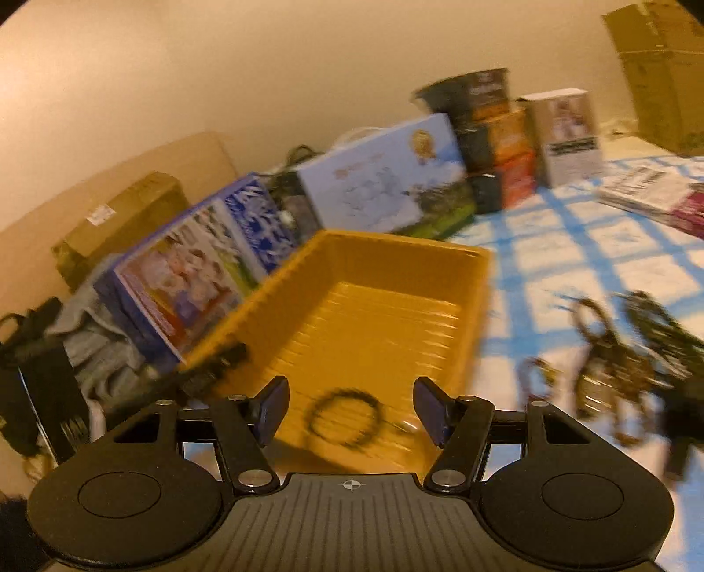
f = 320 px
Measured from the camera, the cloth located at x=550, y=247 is 39 cm away.
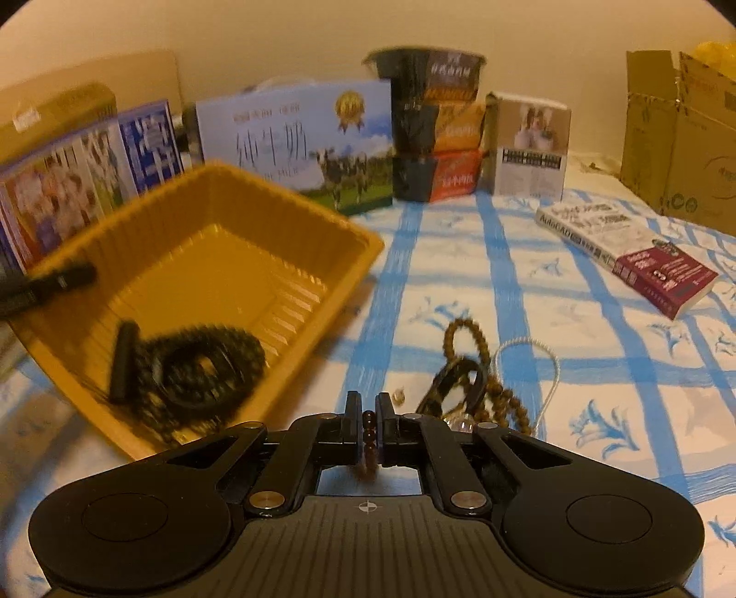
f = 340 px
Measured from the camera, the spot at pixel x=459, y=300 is 32 cm away.
